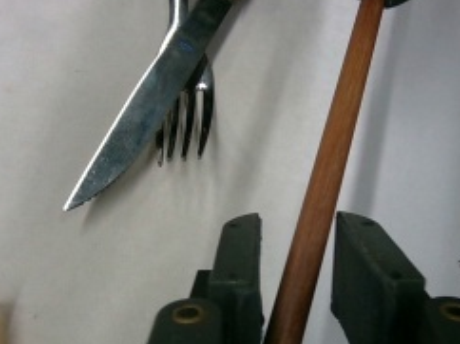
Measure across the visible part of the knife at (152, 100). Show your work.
Actual size ≈ 1.4 cm
Edges: (135, 90), (166, 109)
Size in pixels = sqrt((166 - 135)^2 + (109 - 90)^2) = 36 px
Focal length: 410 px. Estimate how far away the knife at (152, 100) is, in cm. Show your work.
Depth = focal length * actual size / size in pixels = 410 * 1.4 / 36 = 15.9 cm
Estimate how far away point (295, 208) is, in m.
0.152
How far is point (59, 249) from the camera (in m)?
0.147
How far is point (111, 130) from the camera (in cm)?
15.1
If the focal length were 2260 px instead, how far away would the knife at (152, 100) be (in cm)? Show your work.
Depth = focal length * actual size / size in pixels = 2260 * 1.4 / 36 = 87.9 cm
